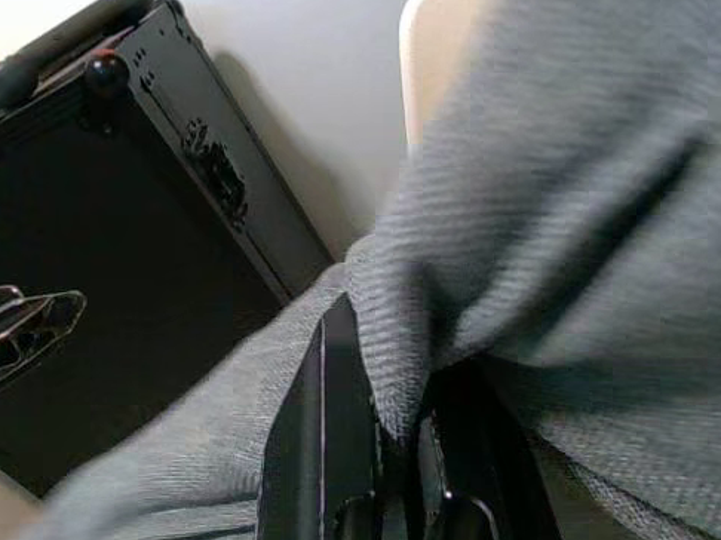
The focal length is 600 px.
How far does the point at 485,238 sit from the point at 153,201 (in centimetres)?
54.4

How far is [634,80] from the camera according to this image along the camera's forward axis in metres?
0.062

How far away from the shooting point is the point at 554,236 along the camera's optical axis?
0.066 metres

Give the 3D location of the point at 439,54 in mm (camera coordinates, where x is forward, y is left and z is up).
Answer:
(494, -67, 180)

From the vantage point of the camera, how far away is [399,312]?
7.3 centimetres

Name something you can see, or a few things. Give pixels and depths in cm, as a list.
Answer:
- fabric [594,181]: 6.3 cm

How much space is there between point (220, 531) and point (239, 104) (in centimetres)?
85.0

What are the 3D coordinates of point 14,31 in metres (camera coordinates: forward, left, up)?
(0.785, 0.478, 0.328)

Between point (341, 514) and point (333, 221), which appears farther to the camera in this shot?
point (333, 221)

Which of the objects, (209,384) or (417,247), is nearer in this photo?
(417,247)

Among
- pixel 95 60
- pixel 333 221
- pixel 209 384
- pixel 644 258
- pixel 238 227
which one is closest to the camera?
pixel 644 258

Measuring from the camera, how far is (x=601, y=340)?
0.234 ft

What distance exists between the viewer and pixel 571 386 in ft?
0.261

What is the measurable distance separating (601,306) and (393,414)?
2.7 centimetres

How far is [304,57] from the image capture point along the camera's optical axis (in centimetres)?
85.4

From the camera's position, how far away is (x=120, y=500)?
117 millimetres

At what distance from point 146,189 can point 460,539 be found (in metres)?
0.542

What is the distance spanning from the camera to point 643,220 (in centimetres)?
6.5
